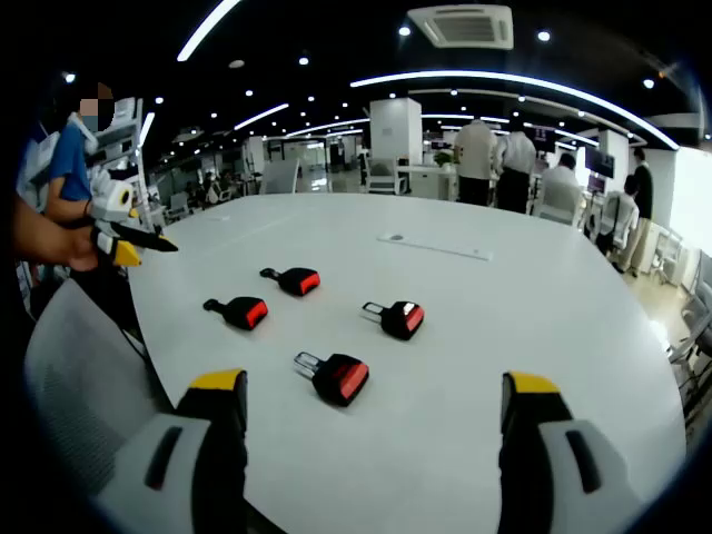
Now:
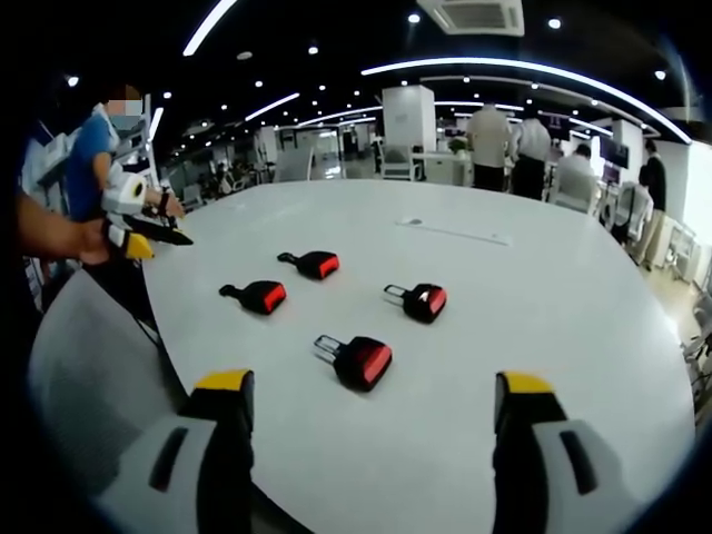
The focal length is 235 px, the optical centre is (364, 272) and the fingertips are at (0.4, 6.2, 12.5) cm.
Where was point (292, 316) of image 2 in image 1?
[273, 332]
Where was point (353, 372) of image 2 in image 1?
[331, 388]
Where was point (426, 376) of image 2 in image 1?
[403, 392]
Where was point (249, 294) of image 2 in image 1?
[232, 309]
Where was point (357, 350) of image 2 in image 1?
[335, 367]
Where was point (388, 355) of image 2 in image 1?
[365, 372]
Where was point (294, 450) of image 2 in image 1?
[276, 462]
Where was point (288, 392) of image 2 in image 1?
[269, 406]
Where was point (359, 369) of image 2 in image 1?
[337, 386]
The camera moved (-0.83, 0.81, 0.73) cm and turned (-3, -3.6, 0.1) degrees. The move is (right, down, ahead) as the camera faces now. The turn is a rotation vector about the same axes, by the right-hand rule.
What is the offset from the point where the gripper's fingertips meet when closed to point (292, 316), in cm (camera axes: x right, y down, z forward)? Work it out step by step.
In image 1: (273, 332)
Lens distortion: small
With the camera's turn undone = (273, 332) rotated by (3, 3.6, -0.1) degrees = (291, 318)
Parallax in y = 318 − 316 = 2 px, too small to triangulate
Depth ≈ 32.0 cm
Right of the camera ≈ -10.3 cm
Down from the camera ≈ 6.2 cm
From the fingertips = (right, down, depth) − fingertips = (-10.3, 6.2, 32.0) − (0.4, 6.2, 12.5) = (-10.7, 0.0, 19.5) cm
Is that point where the fingertips would close? no
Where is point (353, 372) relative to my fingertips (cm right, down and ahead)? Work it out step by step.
In image 1: (331, 388)
Lens distortion: small
With the camera's turn undone = (331, 388) rotated by (3, 3.6, -0.1) degrees = (347, 372)
Parallax in x = 347 − 353 = -6 px, too small to triangulate
Depth ≈ 20.9 cm
Right of the camera ≈ -1.0 cm
Down from the camera ≈ 9.5 cm
From the fingertips = (right, down, depth) − fingertips = (-1.0, 9.5, 20.9) − (0.4, 6.2, 12.5) = (-1.4, 3.3, 8.4) cm
Is that point where the fingertips would close? no
